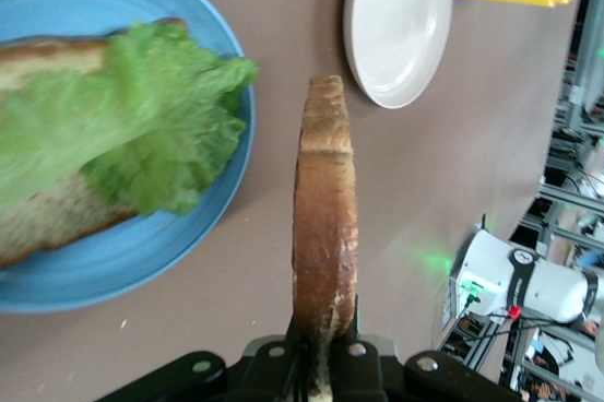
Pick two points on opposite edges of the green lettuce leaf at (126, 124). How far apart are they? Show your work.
True size ≈ 10.5 cm
Opposite edges: (123, 202), (131, 28)
Size in pixels = sqrt((131 - 123)^2 + (202 - 28)^2) = 174 px
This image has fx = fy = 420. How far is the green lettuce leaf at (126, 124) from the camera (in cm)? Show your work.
Depth = focal length * true size / size in pixels = 420 * 10.5 / 174 = 25.3 cm
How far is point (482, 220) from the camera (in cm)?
104.7
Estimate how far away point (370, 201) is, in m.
0.55
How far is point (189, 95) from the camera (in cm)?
26.7
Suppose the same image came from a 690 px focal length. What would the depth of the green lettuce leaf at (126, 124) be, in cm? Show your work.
Depth = focal length * true size / size in pixels = 690 * 10.5 / 174 = 41.6 cm
